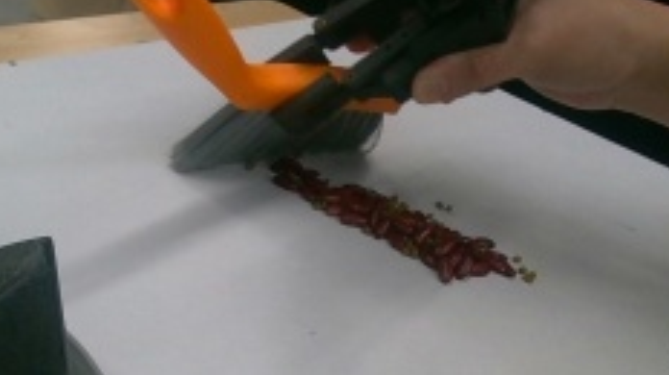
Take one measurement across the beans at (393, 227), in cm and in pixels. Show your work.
True size ≈ 14.6 cm
Endpoints: (270, 171), (501, 276)
Apparent size = √((501 - 270)² + (276 - 171)²) = 254 px
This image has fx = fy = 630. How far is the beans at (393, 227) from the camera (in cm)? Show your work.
Depth = focal length × true size / apparent size = 630 × 14.6 / 254 = 36.2 cm
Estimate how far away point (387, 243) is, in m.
0.35
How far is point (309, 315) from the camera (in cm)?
28.2
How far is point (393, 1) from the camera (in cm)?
32.0
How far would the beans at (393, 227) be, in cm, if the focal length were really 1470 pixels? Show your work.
Depth = focal length × true size / apparent size = 1470 × 14.6 / 254 = 84.5 cm
